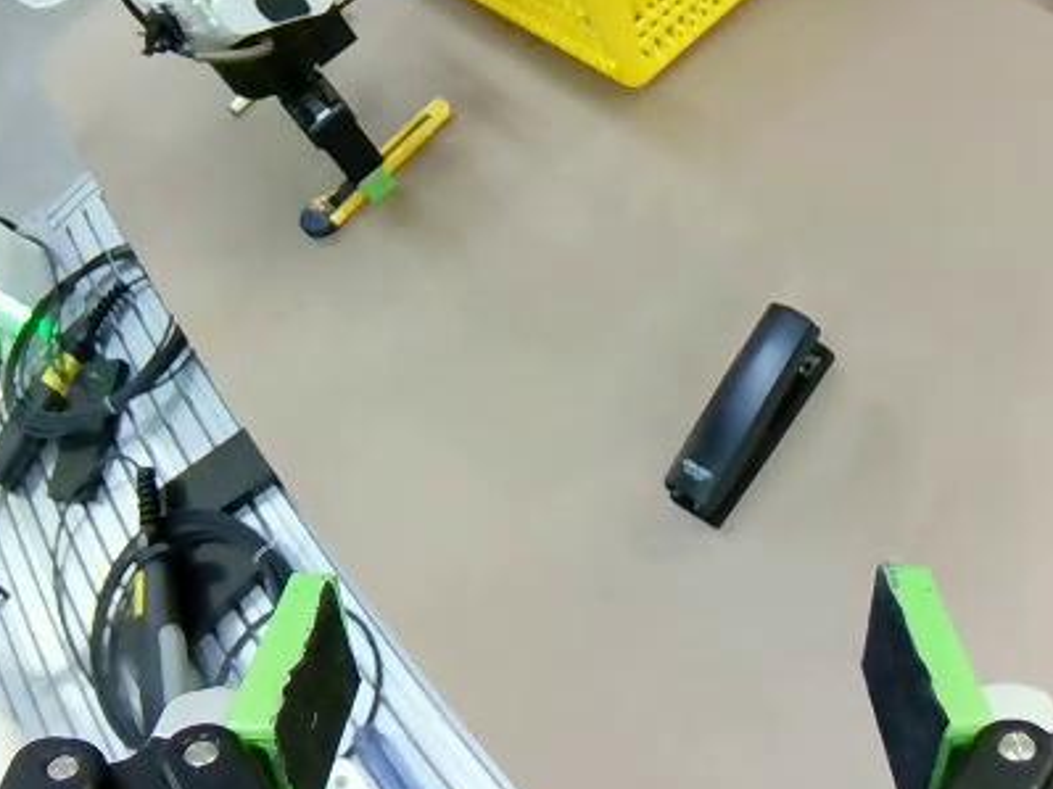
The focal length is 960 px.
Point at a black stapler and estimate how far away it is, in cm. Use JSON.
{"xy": [785, 360], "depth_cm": 48.3}
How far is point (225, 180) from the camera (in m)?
0.766
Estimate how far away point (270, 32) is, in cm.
53.2
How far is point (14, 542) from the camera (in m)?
0.826
